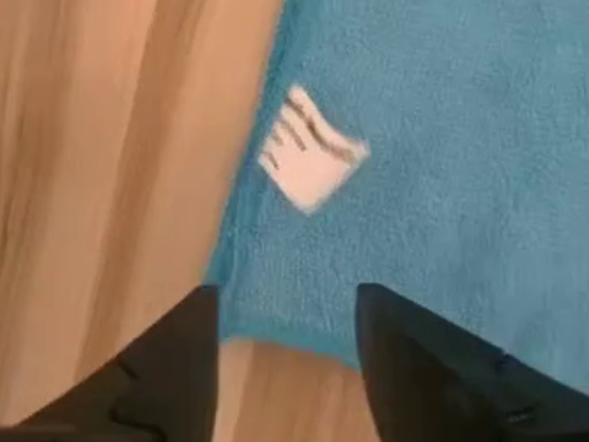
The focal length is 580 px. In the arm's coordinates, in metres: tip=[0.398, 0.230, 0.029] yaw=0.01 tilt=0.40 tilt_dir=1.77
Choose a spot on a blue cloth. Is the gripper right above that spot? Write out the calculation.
Blue cloth: at (538, 32)
Spot straight below the gripper: (285, 285)
Error right in the image ≈ 0.062 m
Error up in the image ≈ 0.061 m
Image right, in the arm's axes = (cos(yaw), sin(yaw)) = (cos(0.01), sin(0.01)) = (1.000, 0.010)
Image up, in the arm's axes = (-sin(yaw), cos(yaw)) = (-0.010, 1.000)
Move = error right * image right + error up * image up = 0.062 * (1.000, 0.010) + 0.061 * (-0.010, 1.000) = (0.061, 0.062) m
New position = tip + move = (0.398, 0.230) + (0.061, 0.062) = (0.459, 0.292) m
Length of the move = sqrt(0.061^2 + 0.062^2) = 0.087 m
Lined up (within 0.02 m)? 0.087 >= 0.02, so no
